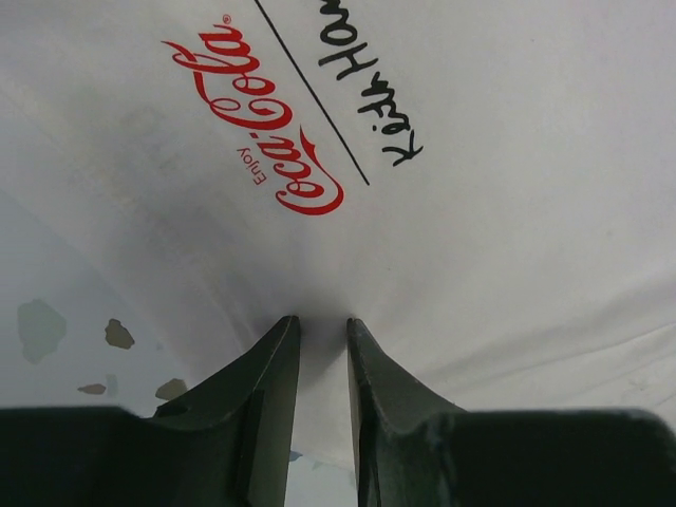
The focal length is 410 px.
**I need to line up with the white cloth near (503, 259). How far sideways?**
Laterally, the white cloth near (503, 259) lies away from the gripper tips by 69 mm right.

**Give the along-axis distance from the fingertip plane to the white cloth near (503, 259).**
Along the tool axis, the white cloth near (503, 259) sits beyond the tool tip by 23 mm.

